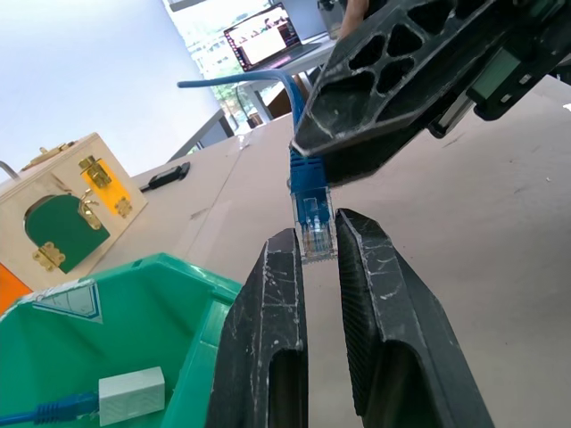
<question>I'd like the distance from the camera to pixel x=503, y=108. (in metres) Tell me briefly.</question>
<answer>From the lens, pixel x=503, y=108 is about 0.100 m away.</answer>
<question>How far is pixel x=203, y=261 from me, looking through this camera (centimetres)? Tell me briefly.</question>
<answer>Along the camera's viewing axis, pixel x=203, y=261 is 33.8 cm out.</answer>
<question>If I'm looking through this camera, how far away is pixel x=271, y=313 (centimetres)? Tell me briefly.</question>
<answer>The camera is separated from pixel x=271, y=313 by 6.2 cm.</answer>
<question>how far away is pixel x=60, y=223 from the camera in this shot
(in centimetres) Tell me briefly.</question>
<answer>The camera sees pixel x=60, y=223 at a depth of 41.5 cm.</answer>
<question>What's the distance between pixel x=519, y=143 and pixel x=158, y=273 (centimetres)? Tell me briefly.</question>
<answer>The distance of pixel x=519, y=143 from pixel x=158, y=273 is about 27.4 cm.</answer>
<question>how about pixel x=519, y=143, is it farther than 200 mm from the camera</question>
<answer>Yes.</answer>
